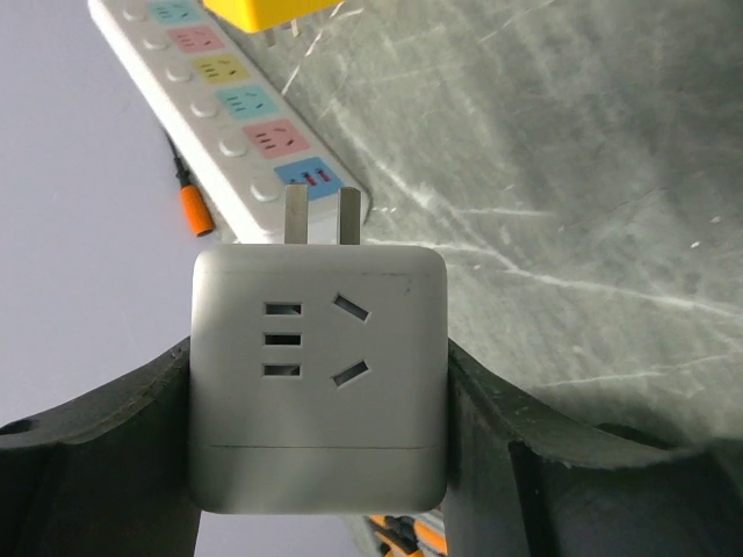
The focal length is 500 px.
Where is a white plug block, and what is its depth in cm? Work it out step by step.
Location: (318, 342)
Edges: (316, 513), (320, 245)
Size in the image = √((320 - 316)² + (513 - 245)²) = 268 px
Real size ≈ 5.6 cm
Distance = focal length · real size / size in the image = 500 · 5.6 / 268 = 10.4 cm
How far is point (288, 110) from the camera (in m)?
0.347
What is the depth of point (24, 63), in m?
0.594
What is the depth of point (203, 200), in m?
0.641
